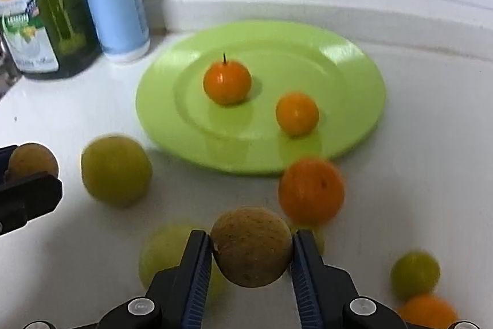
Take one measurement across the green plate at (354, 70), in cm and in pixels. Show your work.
Actual size ≈ 21.6 cm
Edges: (135, 98), (386, 98)
Apparent size = 386 - 135 = 251 px
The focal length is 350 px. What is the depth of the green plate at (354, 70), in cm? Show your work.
Distance = focal length * actual size / apparent size = 350 * 21.6 / 251 = 30.1 cm
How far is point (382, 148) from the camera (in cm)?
26.7
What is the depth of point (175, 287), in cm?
8.4
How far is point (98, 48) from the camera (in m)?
0.397
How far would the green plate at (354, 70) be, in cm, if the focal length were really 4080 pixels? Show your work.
Distance = focal length * actual size / apparent size = 4080 * 21.6 / 251 = 351.1 cm
